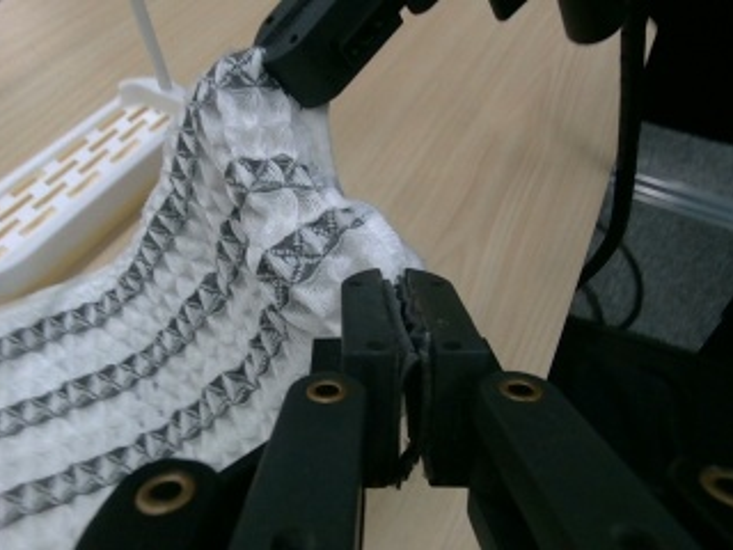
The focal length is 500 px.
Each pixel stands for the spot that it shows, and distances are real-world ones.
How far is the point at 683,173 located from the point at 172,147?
1.343 meters

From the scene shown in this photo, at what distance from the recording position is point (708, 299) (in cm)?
99.4

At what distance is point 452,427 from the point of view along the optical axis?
0.252 ft

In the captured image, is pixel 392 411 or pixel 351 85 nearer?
pixel 392 411

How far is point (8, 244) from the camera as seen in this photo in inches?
9.60

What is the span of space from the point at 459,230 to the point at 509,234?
0.028 m

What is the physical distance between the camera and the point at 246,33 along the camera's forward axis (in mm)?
383

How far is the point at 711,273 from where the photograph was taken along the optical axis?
40.57 inches

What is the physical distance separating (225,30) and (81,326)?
0.270m

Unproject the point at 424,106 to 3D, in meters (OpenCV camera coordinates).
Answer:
(0.039, -0.114, 0.339)

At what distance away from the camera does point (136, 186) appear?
268mm

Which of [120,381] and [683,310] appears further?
[683,310]

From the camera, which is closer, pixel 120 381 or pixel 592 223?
pixel 120 381

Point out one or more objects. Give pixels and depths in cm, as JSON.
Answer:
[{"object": "white rack", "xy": [40, 200], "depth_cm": 26.2}]

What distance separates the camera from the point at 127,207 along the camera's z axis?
26.6 cm

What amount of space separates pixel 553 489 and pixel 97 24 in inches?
18.13

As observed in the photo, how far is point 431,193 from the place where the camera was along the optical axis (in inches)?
11.52

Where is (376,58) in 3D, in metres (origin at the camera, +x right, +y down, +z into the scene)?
(0.007, -0.161, 0.370)
